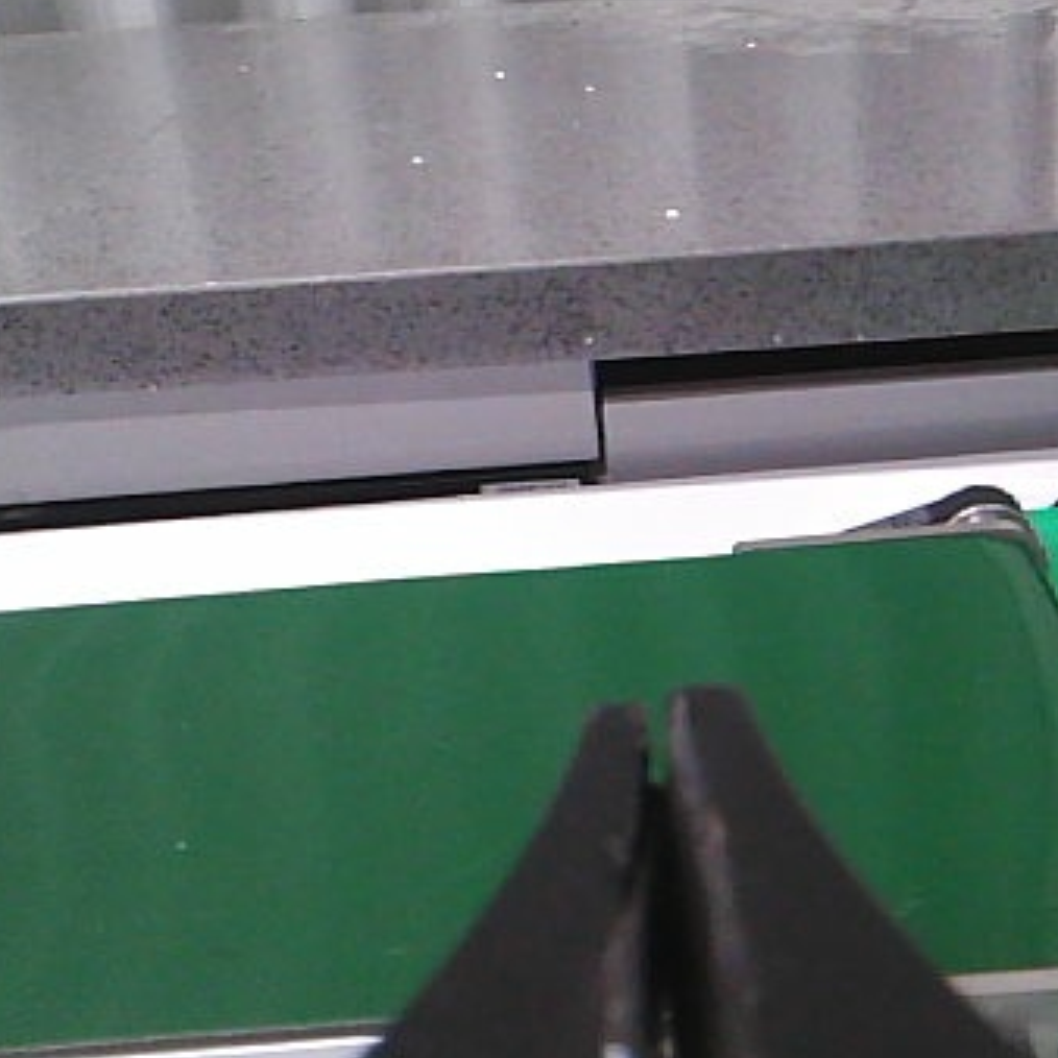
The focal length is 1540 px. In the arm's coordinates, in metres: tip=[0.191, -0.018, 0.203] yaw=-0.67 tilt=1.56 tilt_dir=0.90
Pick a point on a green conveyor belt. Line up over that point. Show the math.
Green conveyor belt: pixel (283, 777)
Spot straight below the gripper: below the image
Offset right in the image: about -0.090 m
Offset up in the image: about 0.178 m
Image right, in the arm's axes = (cos(yaw), sin(yaw)) = (cos(-0.67), sin(-0.67)) = (0.784, -0.621)
Image up, in the arm's axes = (-sin(yaw), cos(yaw)) = (0.621, 0.784)
Move = offset right * image right + offset up * image up = -0.090 * (0.784, -0.621) + 0.178 * (0.621, 0.784) = (0.040, 0.195) m
New position = tip + move = (0.191, -0.018) + (0.040, 0.195) = (0.231, 0.177) m
Length of the move = sqrt(0.040^2 + 0.195^2) = 0.199 m
Lined up before the move (within 0.02 m)? 0.199 >= 0.02, so no
